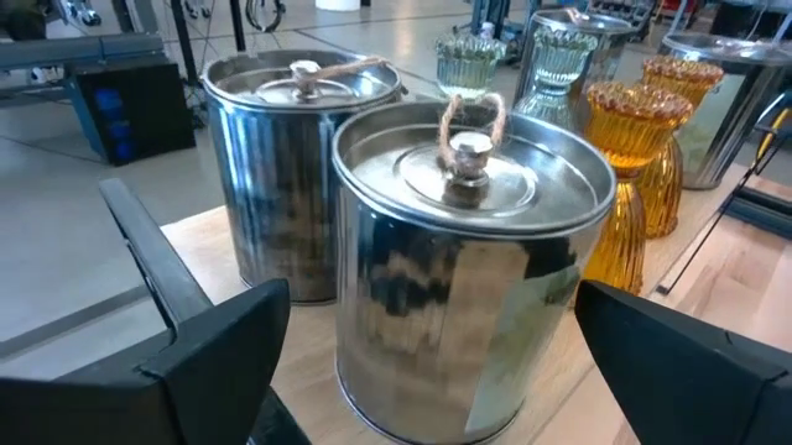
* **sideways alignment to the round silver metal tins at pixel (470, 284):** right by 0.3 inches
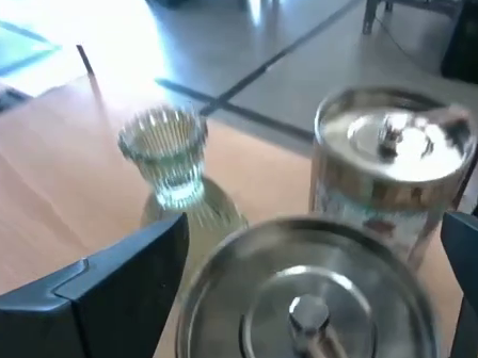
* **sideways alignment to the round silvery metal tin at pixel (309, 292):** left by 0.2 inches
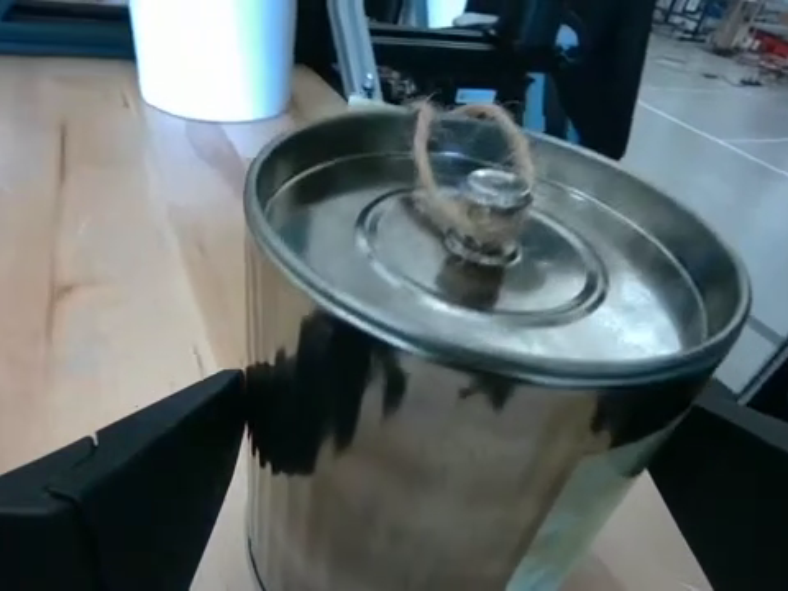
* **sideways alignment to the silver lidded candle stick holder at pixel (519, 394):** right by 0.2 inches
